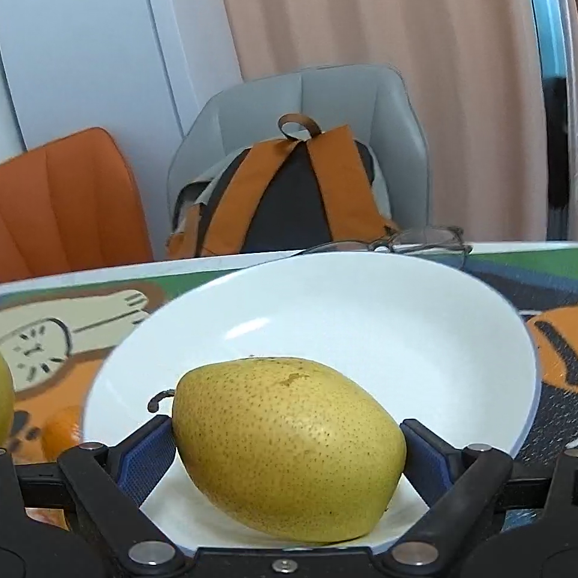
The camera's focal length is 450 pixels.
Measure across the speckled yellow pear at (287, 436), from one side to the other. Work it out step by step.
Physical span ≈ 5.0 cm
Edge pixels: (240, 524), (325, 365)
Apparent span = √((325 - 240)² + (524 - 365)²) = 180 px
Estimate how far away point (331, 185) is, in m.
0.595
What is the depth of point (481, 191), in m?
1.298
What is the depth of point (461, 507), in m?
0.069
